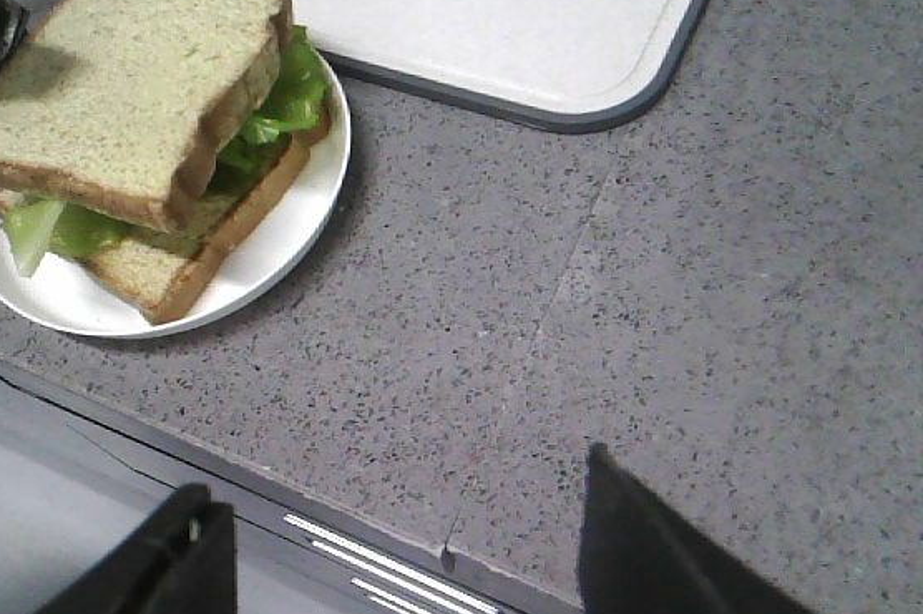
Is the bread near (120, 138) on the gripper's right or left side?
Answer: left
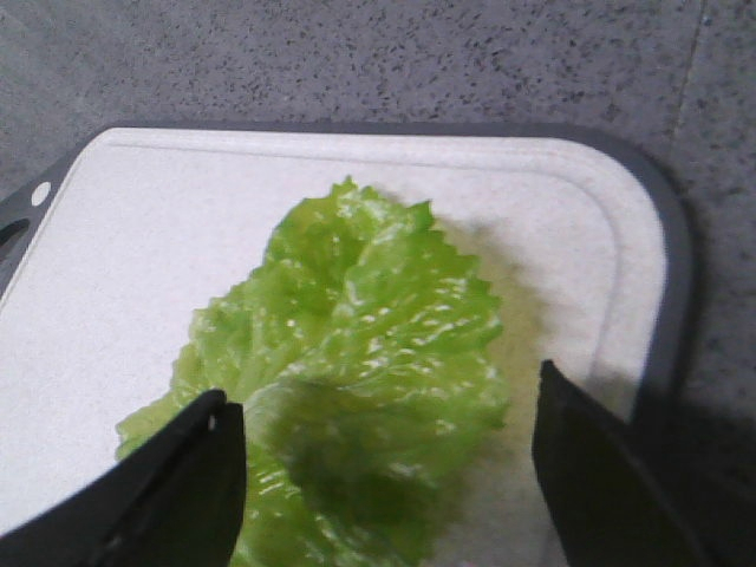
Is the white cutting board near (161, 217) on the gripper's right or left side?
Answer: left
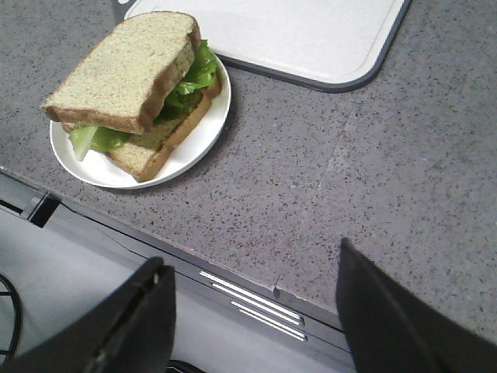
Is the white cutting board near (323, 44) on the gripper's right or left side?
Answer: right
